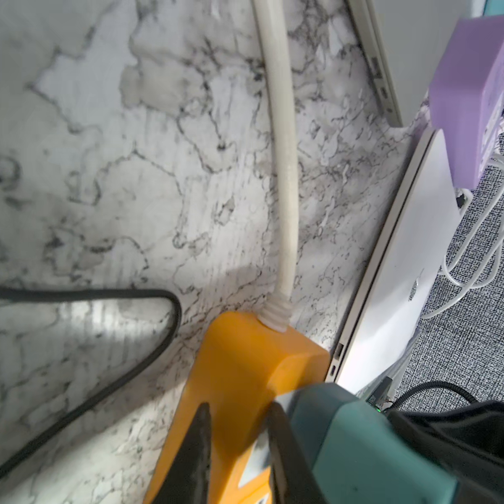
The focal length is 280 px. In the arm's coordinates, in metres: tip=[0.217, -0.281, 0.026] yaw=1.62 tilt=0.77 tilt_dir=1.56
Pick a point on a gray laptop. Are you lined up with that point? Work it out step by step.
Gray laptop: pixel (404, 30)
Where the gripper would land, going straight down: (231, 415)
Gap right in the image ≈ 0.106 m
Gap up in the image ≈ 0.109 m
Image right, in the arm's axes = (cos(yaw), sin(yaw)) = (cos(1.62), sin(1.62)) = (-0.049, 0.999)
Image up, in the arm's axes = (-sin(yaw), cos(yaw)) = (-0.999, -0.049)
Move = gap right × image right + gap up × image up = 0.106 × (-0.049, 0.999) + 0.109 × (-0.999, -0.049) = (-0.114, 0.101) m
Target = tip + move = (0.217, -0.281) + (-0.114, 0.101) = (0.103, -0.180) m
Length of the move = √((-0.114)² + 0.101²) = 0.152 m
Lined up (within 0.02 m)? 0.152 ≥ 0.02, so no
